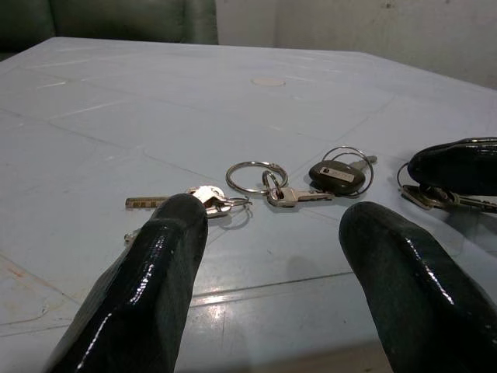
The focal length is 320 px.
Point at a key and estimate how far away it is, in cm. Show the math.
Location: (289, 197)
Endpoints: (267, 197), (333, 197)
Apparent span = 333 - 267 = 66 px
True span: about 4.4 cm
Depth = focal length * true span / apparent span = 320 * 4.4 / 66 = 21.3 cm
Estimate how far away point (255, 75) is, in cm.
51.3
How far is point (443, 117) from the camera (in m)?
0.36
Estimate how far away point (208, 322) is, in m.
0.12
